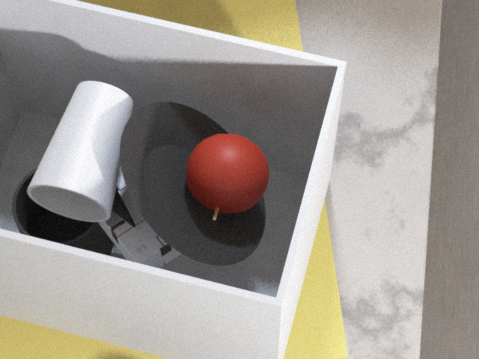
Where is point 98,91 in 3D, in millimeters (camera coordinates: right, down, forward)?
(-110, -68, 976)

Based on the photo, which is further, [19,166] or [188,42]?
[19,166]

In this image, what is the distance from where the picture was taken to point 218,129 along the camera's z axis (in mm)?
1030

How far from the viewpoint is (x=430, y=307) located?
207.4 cm

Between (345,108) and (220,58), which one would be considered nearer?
(220,58)

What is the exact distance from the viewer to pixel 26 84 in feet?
3.682

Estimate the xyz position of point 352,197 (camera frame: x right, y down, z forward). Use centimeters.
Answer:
(10.3, 1.6, 114.2)

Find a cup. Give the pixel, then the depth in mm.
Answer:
[84,155], 950 mm

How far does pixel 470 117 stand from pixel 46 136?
3.952 ft

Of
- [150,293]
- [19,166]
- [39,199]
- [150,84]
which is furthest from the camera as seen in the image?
[19,166]

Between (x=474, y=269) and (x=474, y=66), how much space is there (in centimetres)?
38.7

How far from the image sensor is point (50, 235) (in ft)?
3.678

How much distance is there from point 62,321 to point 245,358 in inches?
6.46

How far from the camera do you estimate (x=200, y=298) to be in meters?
0.901

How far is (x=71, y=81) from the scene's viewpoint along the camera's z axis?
109.4 centimetres

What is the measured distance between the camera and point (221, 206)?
96.5cm

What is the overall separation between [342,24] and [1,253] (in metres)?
0.447

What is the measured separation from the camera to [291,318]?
3.473ft
